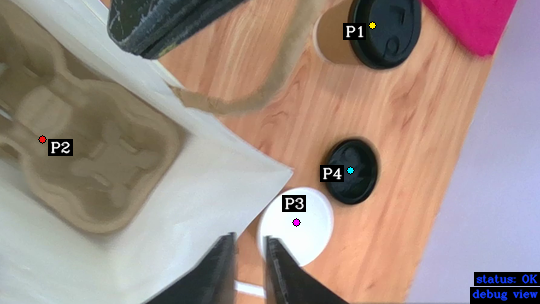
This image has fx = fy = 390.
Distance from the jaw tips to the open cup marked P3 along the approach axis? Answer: About 15.9 centimeters.
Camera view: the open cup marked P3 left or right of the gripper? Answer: The answer is right.
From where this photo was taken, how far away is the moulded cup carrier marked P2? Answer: I'd say 32.4 centimeters.
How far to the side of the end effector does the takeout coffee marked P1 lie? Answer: Should be 11.8 centimeters to the right.
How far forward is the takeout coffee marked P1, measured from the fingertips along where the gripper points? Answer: About 29.0 centimeters along the axis.
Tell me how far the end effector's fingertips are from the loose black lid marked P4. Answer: Around 41.0 centimeters, I'd say.
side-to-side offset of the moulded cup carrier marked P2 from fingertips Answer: Roughly 17.5 centimeters to the left for the moulded cup carrier marked P2.
